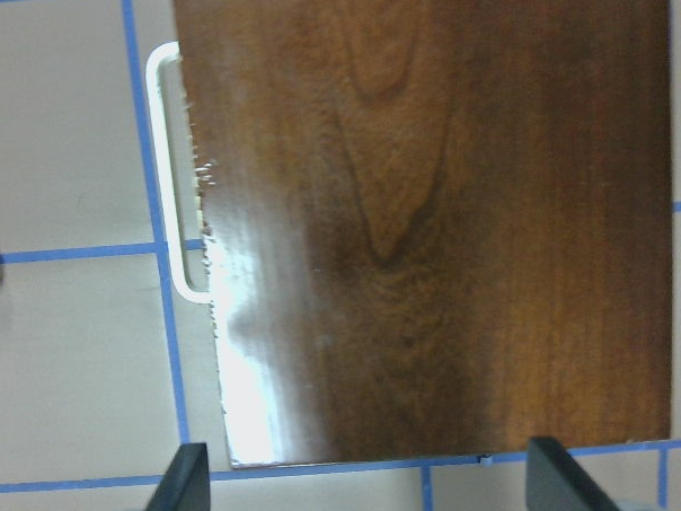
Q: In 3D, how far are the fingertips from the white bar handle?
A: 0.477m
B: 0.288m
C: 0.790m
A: B
